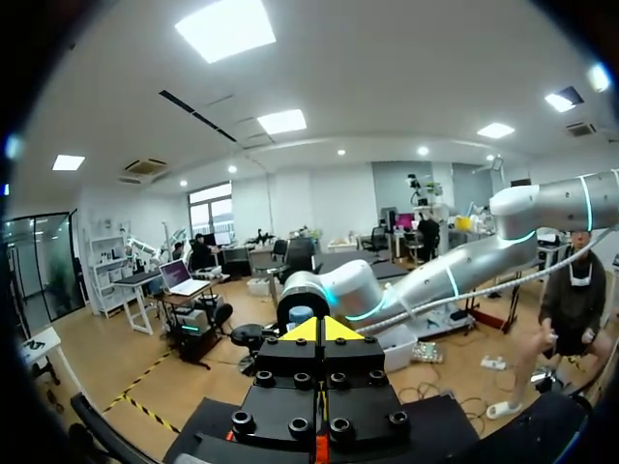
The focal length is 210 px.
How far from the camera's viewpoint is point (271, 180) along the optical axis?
493.7 cm

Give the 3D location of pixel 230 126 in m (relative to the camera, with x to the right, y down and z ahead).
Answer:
(-1.216, -1.586, 2.298)

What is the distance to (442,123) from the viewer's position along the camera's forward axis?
98.64 inches

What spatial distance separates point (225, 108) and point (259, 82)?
592 mm

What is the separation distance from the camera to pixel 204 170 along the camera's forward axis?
3.633 metres

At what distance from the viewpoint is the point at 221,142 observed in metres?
2.754

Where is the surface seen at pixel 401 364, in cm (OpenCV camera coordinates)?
(64.6, 96.7, 131.0)

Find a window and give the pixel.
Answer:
(210, 208)

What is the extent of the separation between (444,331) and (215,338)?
244.5 cm

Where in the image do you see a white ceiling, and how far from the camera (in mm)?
[387,78], 1579 mm

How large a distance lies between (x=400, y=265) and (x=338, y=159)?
8.986 feet

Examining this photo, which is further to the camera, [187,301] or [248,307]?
[248,307]

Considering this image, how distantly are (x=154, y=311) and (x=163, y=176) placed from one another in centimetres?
269.1

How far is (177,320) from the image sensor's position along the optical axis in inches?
55.65

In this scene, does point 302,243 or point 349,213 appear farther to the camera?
point 349,213

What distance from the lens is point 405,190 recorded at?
15.924 feet

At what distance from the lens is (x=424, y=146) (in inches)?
140.03

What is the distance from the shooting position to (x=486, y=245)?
0.325 m

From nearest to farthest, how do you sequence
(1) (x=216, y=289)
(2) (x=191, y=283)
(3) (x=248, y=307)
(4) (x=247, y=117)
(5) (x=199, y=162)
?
(2) (x=191, y=283) < (4) (x=247, y=117) < (3) (x=248, y=307) < (5) (x=199, y=162) < (1) (x=216, y=289)
